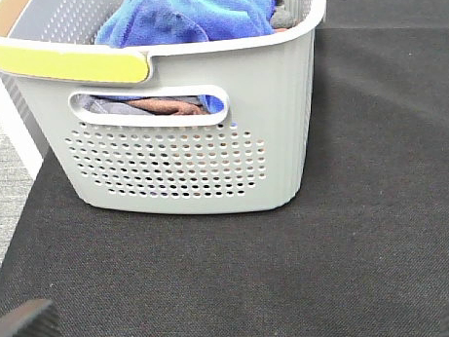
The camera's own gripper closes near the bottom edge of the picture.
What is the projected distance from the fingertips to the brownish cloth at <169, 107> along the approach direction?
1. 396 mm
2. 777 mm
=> 1
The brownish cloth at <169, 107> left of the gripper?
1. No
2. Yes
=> 2
